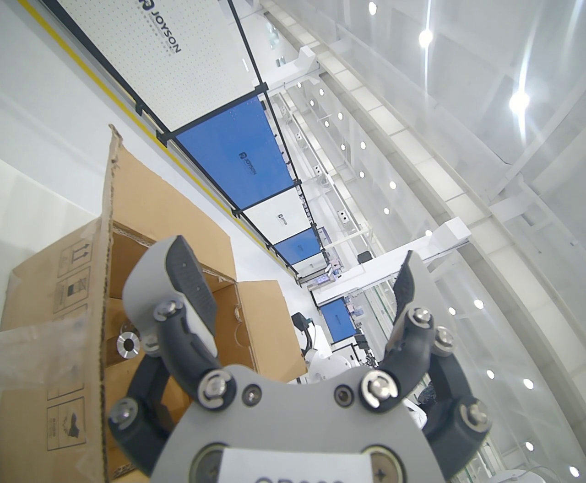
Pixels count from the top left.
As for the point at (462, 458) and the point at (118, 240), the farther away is the point at (118, 240).
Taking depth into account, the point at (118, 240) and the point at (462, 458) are 0.3 meters apart.
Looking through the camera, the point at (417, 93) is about 4.8 meters away.
